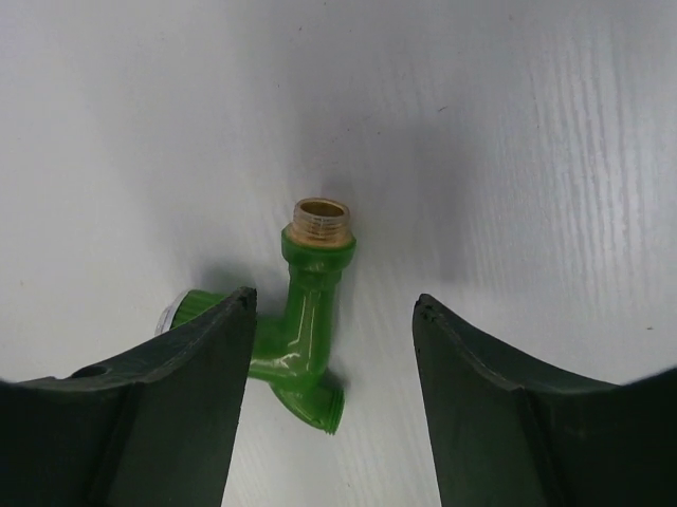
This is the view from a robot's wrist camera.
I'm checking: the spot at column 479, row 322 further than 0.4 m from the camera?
No
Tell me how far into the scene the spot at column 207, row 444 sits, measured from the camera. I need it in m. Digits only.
0.102
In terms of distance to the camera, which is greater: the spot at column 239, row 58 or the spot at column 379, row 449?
spot at column 379, row 449
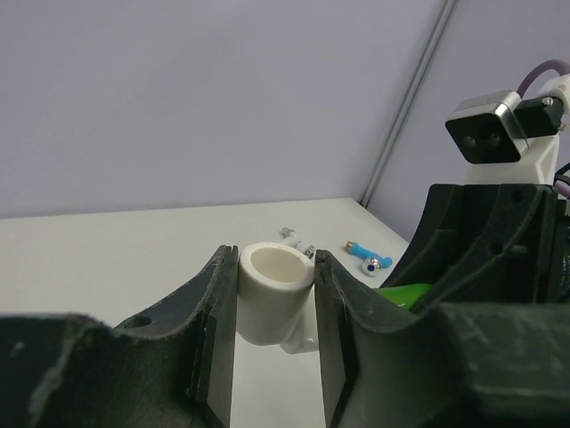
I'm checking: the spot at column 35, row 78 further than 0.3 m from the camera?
Yes
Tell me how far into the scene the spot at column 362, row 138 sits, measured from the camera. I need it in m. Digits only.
0.959
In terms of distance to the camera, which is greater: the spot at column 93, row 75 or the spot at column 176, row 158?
spot at column 176, row 158
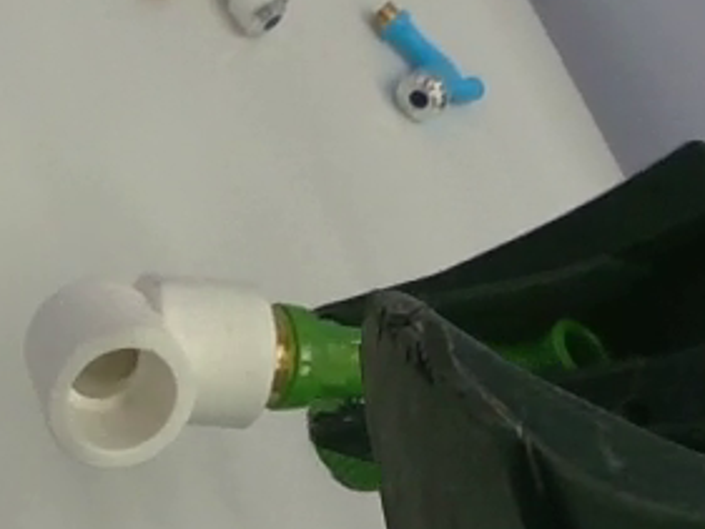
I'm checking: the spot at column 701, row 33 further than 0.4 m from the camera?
Yes
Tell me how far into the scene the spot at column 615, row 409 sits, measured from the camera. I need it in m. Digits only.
0.256
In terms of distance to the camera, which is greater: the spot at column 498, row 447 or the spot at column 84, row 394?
spot at column 84, row 394
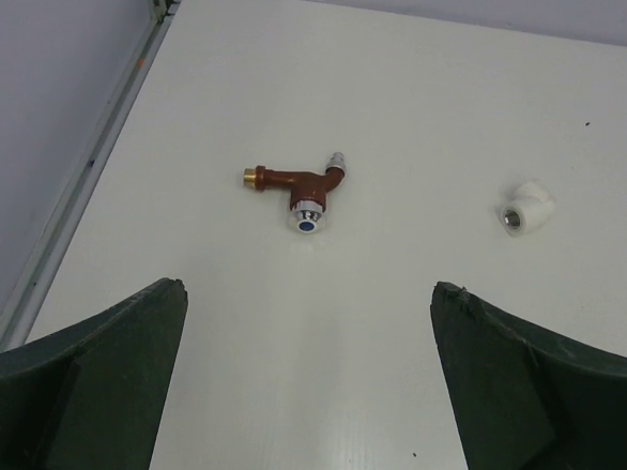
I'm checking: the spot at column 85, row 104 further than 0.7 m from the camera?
No
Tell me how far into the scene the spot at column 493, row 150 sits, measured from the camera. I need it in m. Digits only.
0.507
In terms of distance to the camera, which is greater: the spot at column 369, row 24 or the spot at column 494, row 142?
spot at column 369, row 24
